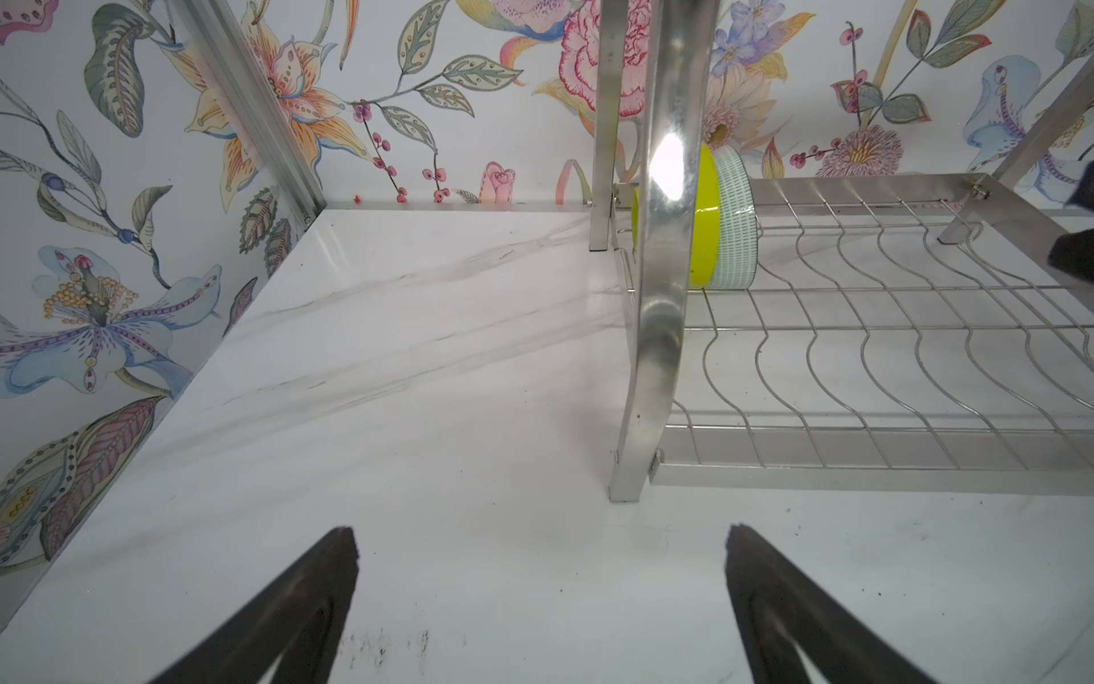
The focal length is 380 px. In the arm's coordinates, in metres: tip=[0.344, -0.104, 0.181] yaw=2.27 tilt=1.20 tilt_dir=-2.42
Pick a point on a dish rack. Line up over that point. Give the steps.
Dish rack: pixel (894, 364)
Where the gripper would land: (555, 642)
Gap right in the picture ≈ 0.293 m
Gap up in the picture ≈ 0.171 m
Picture right, in the arm's axes = (cos(yaw), sin(yaw)) = (cos(2.27), sin(2.27)) = (-0.644, 0.765)
Picture up, in the arm's axes = (-sin(yaw), cos(yaw)) = (-0.765, -0.644)
Move = gap right × picture right + gap up × picture up = 0.293 × (-0.644, 0.765) + 0.171 × (-0.765, -0.644) = (-0.320, 0.114) m
Target = tip + move = (0.344, -0.104) + (-0.320, 0.114) = (0.024, 0.010) m
Distance to move = √((-0.320)² + 0.114²) = 0.340 m
Lined up to begin with (within 0.02 m)? 0.340 ≥ 0.02, so no
